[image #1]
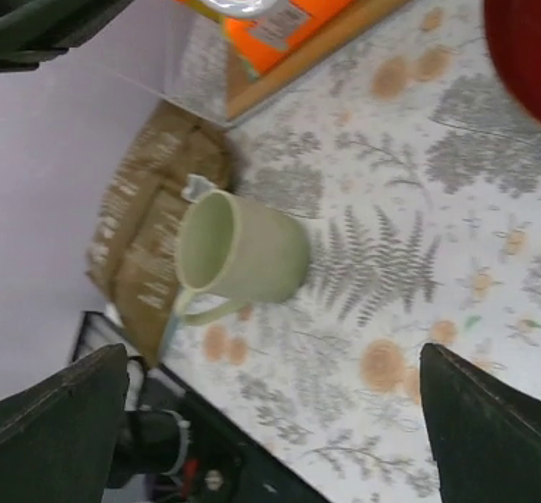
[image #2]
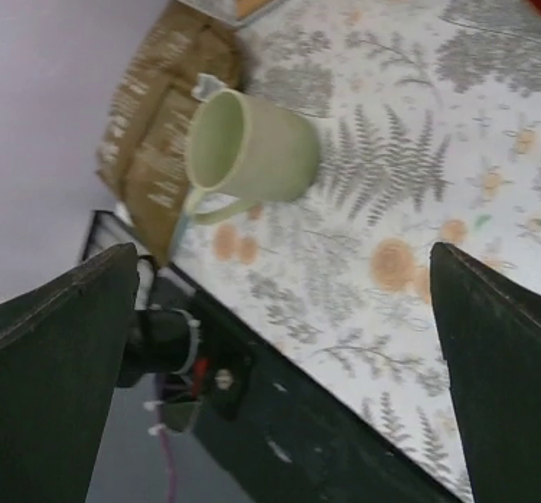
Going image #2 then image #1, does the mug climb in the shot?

no

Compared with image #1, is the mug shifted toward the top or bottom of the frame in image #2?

top

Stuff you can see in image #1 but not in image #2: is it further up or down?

up

